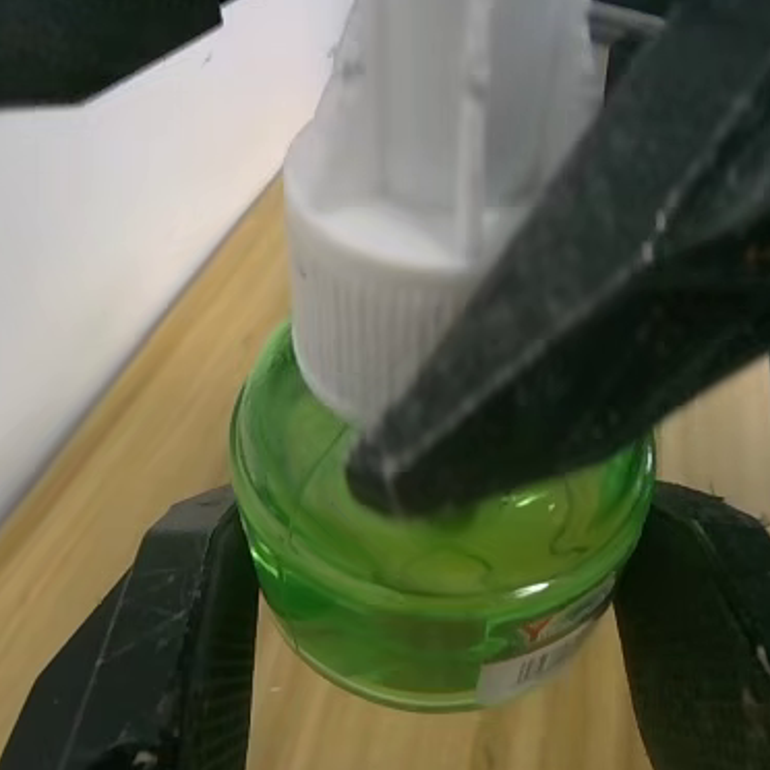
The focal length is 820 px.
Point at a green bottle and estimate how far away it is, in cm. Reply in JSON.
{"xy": [452, 613], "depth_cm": 6.9}
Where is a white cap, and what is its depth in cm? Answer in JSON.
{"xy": [460, 98], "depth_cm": 5.3}
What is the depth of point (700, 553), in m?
0.071
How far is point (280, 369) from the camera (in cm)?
7.6
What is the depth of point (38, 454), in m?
0.324
